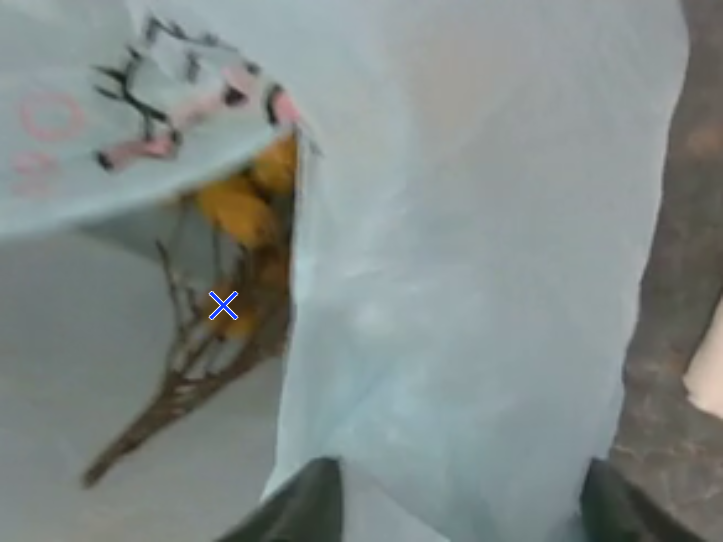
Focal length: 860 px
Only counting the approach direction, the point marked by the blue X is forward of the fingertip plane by 18.0cm.
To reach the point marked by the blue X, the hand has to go left.
